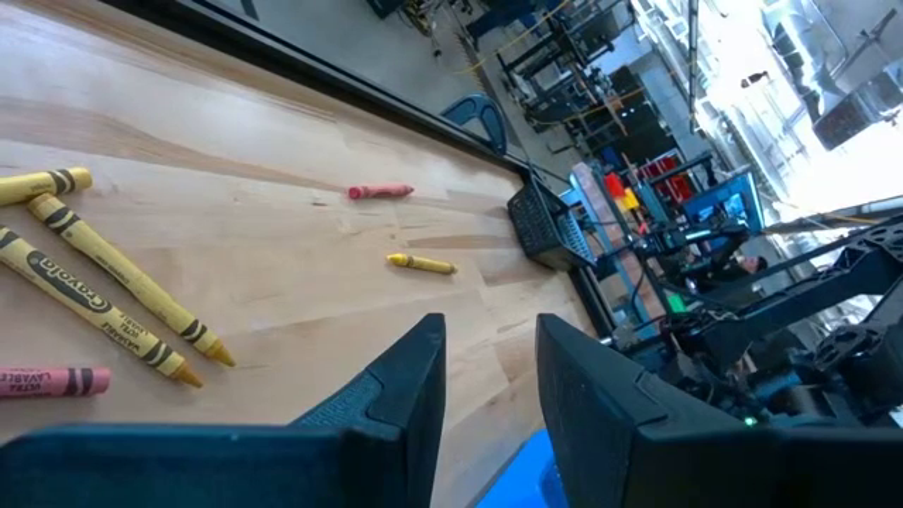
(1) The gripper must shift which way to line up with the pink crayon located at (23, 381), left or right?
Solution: Left.
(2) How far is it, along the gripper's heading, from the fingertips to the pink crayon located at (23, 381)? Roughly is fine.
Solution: 2 cm.
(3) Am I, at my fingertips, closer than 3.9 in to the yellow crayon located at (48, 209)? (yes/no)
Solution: No.
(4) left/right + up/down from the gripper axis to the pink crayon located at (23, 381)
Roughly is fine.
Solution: Left by 14 cm, then down by 3 cm.
